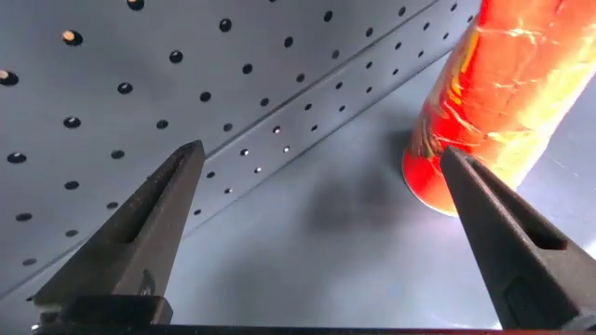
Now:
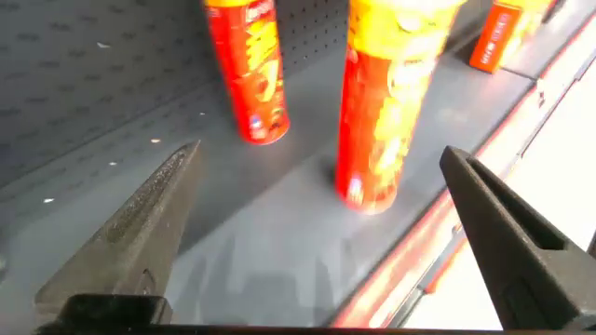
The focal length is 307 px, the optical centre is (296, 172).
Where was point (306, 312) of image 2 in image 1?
out of view
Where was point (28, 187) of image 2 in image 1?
hidden
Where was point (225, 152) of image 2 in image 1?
[395, 206]
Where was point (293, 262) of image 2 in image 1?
out of view
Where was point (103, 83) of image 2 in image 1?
[164, 95]
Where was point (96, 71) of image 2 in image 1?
[143, 74]
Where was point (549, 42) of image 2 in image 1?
out of view
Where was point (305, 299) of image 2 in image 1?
out of view
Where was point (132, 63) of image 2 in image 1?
[221, 42]
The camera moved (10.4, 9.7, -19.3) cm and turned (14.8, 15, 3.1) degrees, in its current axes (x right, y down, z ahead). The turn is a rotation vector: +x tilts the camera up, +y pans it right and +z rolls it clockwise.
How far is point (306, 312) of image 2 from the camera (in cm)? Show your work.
Match in image 1: out of view, so can't triangulate
Depth by eye ≈ 24.7 cm
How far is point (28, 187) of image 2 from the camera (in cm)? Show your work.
Match in image 1: hidden, so can't triangulate
Depth by eye ≈ 31.4 cm
